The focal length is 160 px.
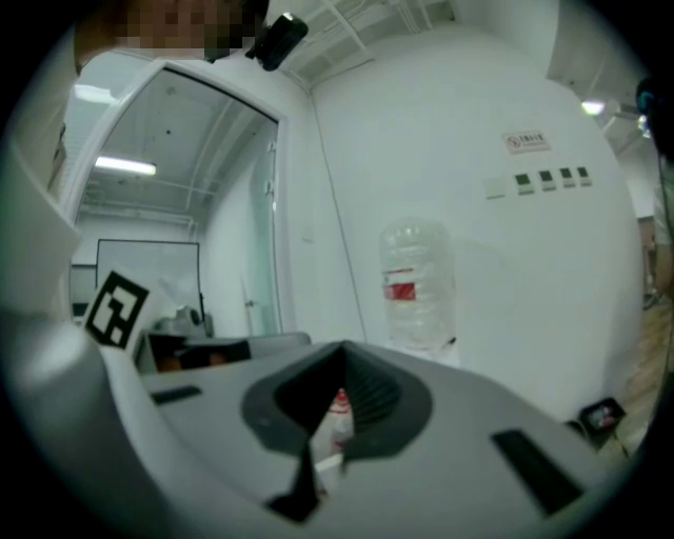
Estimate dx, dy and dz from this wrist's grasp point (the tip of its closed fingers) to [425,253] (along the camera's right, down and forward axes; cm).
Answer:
(25.8, -8.8, 32.1)

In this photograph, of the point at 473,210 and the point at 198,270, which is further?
the point at 198,270

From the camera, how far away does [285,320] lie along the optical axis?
74.8 centimetres

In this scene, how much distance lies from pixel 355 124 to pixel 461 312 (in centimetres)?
120.9

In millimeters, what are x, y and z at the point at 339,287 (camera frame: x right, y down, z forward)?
(-2, 126, 867)

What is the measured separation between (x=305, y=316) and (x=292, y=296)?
0.142 meters

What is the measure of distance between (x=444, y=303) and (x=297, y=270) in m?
0.702

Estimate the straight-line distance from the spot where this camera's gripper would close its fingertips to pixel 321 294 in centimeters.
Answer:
84.4

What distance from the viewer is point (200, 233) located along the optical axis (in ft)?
10.129

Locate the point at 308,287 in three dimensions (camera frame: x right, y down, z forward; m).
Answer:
(-0.182, 0.129, 0.884)

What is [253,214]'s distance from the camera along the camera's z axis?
1470 mm

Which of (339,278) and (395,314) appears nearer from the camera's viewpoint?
(395,314)

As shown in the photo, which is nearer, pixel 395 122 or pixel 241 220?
pixel 395 122

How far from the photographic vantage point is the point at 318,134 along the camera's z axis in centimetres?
99.7

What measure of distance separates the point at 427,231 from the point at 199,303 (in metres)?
2.090

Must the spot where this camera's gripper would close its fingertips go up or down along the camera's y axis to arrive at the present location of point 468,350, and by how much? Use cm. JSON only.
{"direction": "down", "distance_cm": 30.1}

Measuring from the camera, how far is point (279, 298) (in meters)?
0.744

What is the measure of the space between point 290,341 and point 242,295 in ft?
6.142

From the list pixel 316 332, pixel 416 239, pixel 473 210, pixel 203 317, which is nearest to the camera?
pixel 416 239

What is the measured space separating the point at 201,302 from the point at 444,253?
2.120 m

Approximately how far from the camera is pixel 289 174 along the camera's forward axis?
875 millimetres

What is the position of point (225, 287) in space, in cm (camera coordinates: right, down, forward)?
(-163.8, 32.6, 197.5)

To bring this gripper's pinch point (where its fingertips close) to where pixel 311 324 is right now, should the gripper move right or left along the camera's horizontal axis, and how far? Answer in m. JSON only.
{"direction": "left", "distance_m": 0.156}

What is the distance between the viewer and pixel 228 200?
6.861 feet

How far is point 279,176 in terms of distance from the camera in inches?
32.37

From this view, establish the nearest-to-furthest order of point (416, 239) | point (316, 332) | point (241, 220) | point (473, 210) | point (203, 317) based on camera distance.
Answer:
point (416, 239)
point (473, 210)
point (316, 332)
point (203, 317)
point (241, 220)

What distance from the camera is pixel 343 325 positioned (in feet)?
2.779
